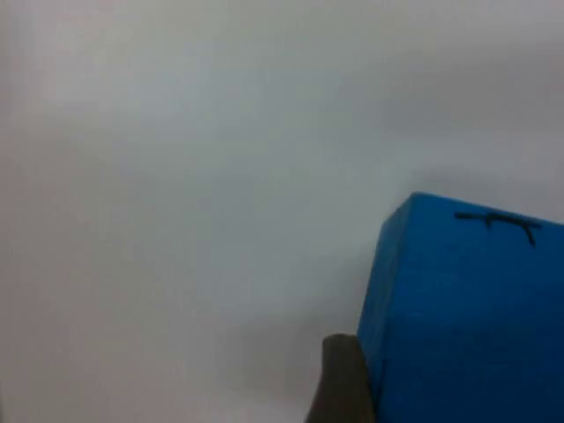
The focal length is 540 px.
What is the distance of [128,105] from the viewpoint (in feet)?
0.569

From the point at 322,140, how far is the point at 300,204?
22 millimetres

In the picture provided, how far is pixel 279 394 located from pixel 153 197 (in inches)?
2.87

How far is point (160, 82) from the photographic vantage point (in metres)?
0.173

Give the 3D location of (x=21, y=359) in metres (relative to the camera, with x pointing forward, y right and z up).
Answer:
(0.170, -0.081, -0.042)

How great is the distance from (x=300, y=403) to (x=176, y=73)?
11.1cm

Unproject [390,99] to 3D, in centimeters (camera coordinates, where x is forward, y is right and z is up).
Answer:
(16.9, 3.4, 4.0)

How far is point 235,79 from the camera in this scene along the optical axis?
0.564 ft

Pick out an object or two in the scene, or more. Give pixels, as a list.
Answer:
- large blue block [467, 308]

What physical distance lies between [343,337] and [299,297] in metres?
0.054

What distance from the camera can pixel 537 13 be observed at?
0.553 ft

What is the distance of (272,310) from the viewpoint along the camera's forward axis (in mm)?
167

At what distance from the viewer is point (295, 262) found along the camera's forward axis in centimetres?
16.7

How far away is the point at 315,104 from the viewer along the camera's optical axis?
17.0 cm

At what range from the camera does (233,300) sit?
0.550 feet
